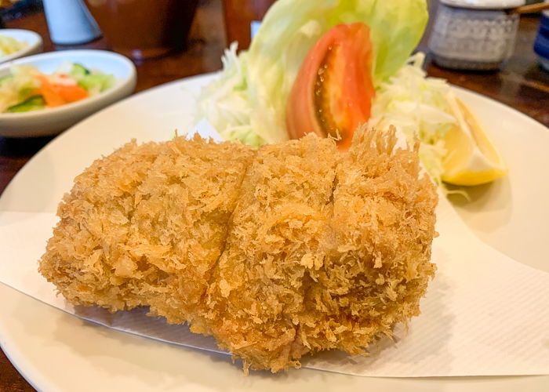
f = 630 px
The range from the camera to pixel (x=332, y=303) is 8.3 inches.
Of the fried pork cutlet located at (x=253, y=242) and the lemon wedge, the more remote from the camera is the lemon wedge.
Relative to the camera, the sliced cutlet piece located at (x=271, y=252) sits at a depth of 8.2 inches.
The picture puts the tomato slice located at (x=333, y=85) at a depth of 12.4 inches.
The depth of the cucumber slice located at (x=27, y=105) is 13.9 inches.
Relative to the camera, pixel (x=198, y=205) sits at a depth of 8.7 inches.
